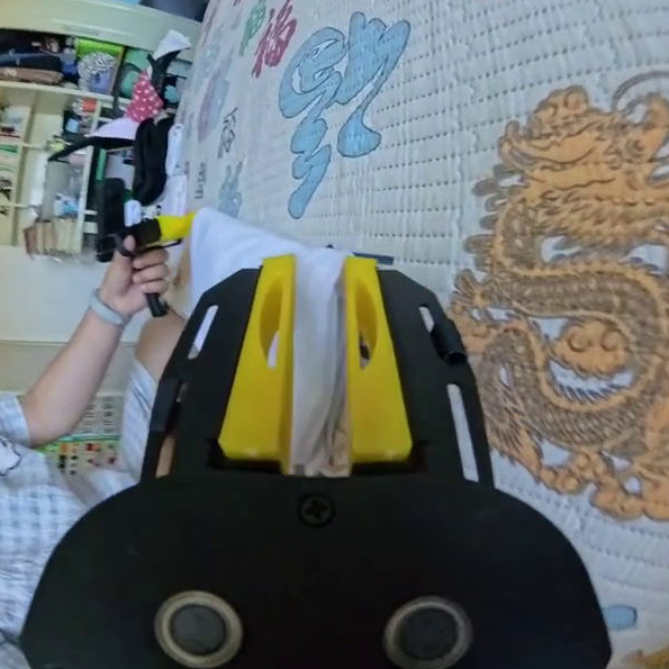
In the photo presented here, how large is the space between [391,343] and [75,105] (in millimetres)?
2598

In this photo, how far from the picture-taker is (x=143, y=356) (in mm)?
525

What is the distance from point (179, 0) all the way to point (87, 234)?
1932 millimetres

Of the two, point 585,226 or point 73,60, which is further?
point 73,60

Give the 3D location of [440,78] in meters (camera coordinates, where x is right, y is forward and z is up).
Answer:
(0.054, 0.116, 0.122)

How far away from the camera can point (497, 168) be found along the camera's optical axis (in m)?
0.106

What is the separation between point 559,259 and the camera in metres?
0.095

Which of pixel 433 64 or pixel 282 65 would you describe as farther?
pixel 282 65

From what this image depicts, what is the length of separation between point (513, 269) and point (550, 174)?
0.127ft

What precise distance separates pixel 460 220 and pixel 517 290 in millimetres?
39

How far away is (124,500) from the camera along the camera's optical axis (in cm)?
4.8

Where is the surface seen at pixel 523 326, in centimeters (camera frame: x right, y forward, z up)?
(7.2, 10.9, 0.0)

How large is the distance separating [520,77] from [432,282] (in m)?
0.100

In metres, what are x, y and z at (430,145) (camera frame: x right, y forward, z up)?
(0.047, 0.130, 0.088)

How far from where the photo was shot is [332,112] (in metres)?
0.178

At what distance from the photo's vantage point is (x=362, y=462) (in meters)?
0.066

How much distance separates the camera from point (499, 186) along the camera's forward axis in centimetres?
10.8

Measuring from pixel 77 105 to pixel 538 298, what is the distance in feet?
8.583

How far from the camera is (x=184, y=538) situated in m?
0.046

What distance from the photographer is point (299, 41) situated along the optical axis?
196 millimetres

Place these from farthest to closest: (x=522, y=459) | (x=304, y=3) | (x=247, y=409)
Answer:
(x=304, y=3)
(x=522, y=459)
(x=247, y=409)

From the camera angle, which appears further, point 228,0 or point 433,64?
point 228,0

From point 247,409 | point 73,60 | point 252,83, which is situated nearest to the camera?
point 247,409
